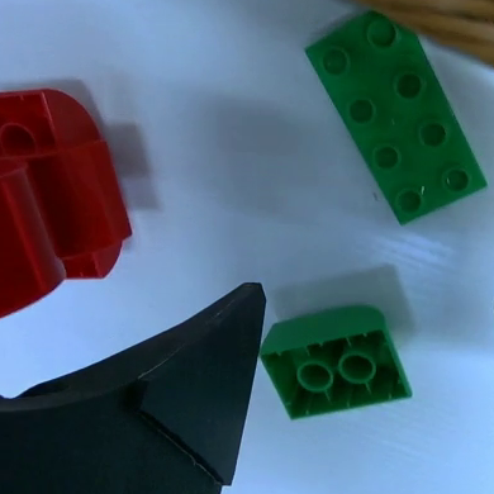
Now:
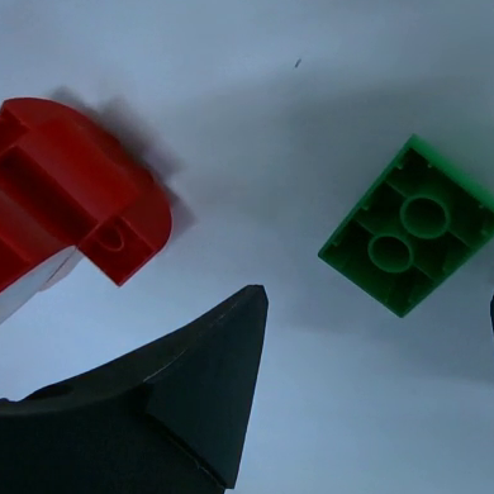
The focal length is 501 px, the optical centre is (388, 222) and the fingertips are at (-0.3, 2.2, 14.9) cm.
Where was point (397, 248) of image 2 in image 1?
[320, 374]
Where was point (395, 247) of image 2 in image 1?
[319, 373]
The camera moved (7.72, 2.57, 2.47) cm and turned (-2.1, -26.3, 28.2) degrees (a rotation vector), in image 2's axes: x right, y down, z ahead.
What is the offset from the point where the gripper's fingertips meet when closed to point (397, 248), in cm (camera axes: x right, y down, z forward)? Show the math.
Match in image 1: (320, 374)
Lens distortion: small
With the camera's turn undone = (320, 374) rotated by (2.1, 26.3, -28.2) degrees = (630, 322)
Disparity in x = 630 − 397 = 233 px
Pixels from centre = 630 − 388 = 242 px
Depth = (focal length × move right − pixels from centre × move ahead) / disparity = (501 × 7.72 − 242 × 2.47) / 233 = (3867.72 − 597.74) / 233 = 3269.98 / 233 = 14.0 cm
Right of the camera = (x − centre x) × depth / focal length = (397 − 388) × 14.0 / 501 = 0.3 cm
Down from the camera = (y − centre y) × depth / focal length = (248 − 222) × 14.0 / 501 = 0.7 cm
Offset = (right, down, depth) − fingertips = (0.3, 0.7, 14.0) − (-0.3, 2.2, 14.9) = (0.6, -1.5, -0.9) cm
Between the fingers? maybe
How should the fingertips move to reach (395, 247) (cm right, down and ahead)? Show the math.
Match in image 1: (319, 373)
Lens distortion: small
With the camera's turn undone = (319, 373) rotated by (2.1, 26.3, -28.2) degrees = (628, 321)
Disparity in x = 628 − 395 = 233 px
Pixels from centre = 628 − 388 = 240 px
Depth = (focal length × move right − pixels from centre × move ahead) / disparity = (501 × 7.72 − 240 × 2.47) / 233 = (3867.72 − 592.8) / 233 = 3274.92 / 233 = 14.1 cm
Right of the camera = (x − centre x) × depth / focal length = (395 − 388) × 14.1 / 501 = 0.2 cm
Down from the camera = (y − centre y) × depth / focal length = (247 − 222) × 14.1 / 501 = 0.7 cm
Offset = (right, down, depth) − fingertips = (0.2, 0.7, 14.1) − (-0.3, 2.2, 14.9) = (0.5, -1.5, -0.8) cm
Between the fingers? maybe
